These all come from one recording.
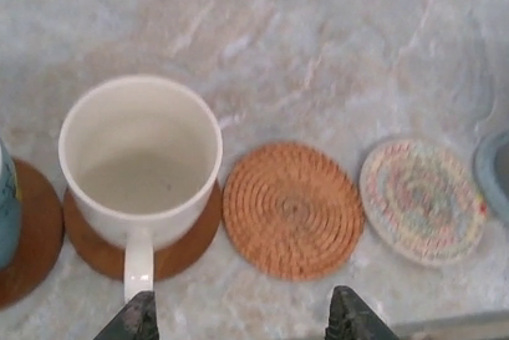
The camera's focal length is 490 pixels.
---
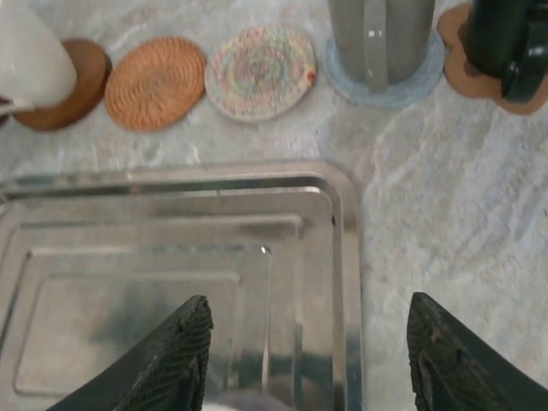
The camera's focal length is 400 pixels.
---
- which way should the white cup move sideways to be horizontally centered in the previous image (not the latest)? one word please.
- right
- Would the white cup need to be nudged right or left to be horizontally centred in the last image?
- right
